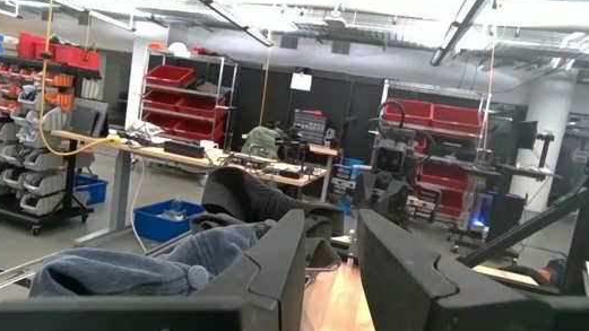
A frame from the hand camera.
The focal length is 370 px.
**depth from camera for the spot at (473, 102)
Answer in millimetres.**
About 4345 millimetres.

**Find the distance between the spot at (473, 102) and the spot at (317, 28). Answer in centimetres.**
About 221.2 centimetres.

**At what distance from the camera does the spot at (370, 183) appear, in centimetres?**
About 58.6 centimetres.

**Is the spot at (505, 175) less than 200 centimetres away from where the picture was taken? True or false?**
False.

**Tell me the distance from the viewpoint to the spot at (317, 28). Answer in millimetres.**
About 4924 millimetres.

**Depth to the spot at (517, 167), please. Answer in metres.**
About 3.696 metres.

